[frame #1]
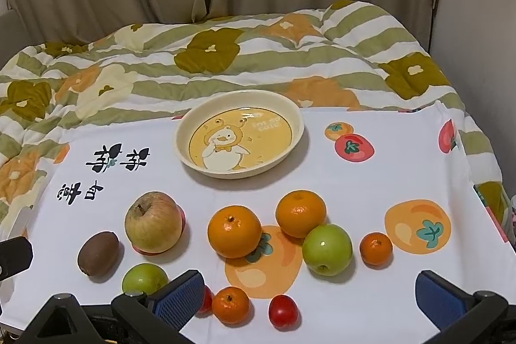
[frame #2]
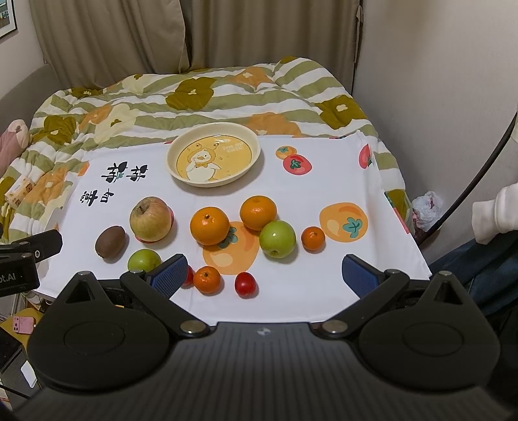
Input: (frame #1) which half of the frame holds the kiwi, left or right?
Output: left
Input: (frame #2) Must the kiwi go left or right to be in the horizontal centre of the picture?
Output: right
